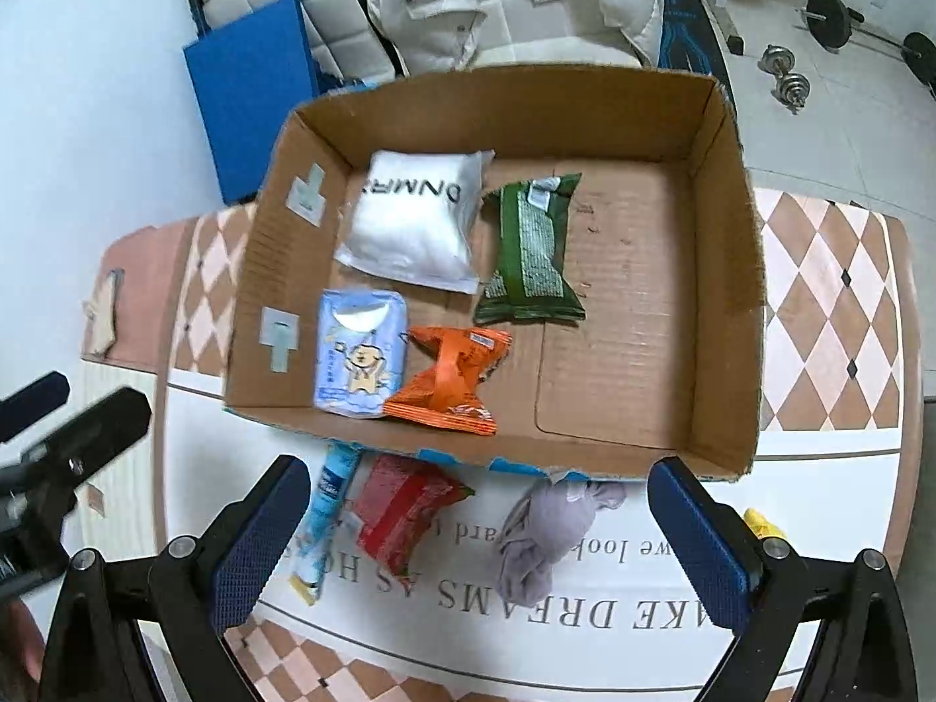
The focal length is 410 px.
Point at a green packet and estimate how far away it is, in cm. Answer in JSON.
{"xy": [534, 251], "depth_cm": 26.6}
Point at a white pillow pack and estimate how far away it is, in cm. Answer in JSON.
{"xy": [415, 218], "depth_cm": 27.8}
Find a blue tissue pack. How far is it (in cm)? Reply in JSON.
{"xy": [362, 351], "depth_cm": 30.0}
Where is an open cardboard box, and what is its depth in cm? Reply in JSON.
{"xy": [719, 264], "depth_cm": 23.0}
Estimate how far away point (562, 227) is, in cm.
29.1
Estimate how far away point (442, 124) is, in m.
0.293
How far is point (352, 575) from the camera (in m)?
0.312
